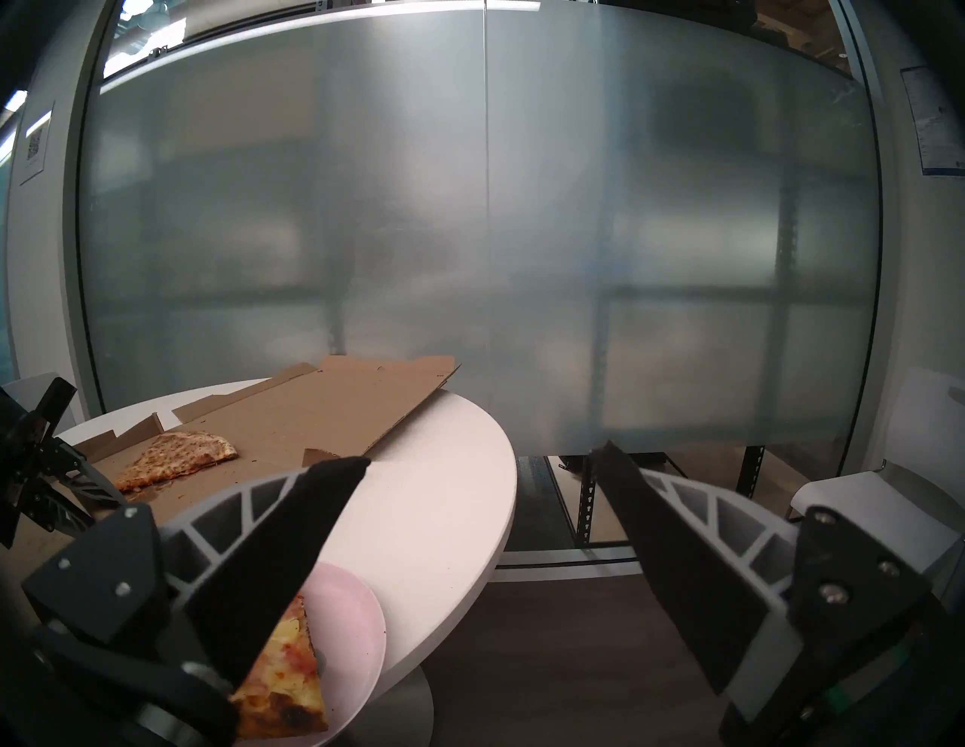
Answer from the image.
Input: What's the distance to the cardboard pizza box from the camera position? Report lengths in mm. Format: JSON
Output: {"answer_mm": 679}
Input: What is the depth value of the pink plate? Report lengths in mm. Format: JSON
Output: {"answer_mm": 257}
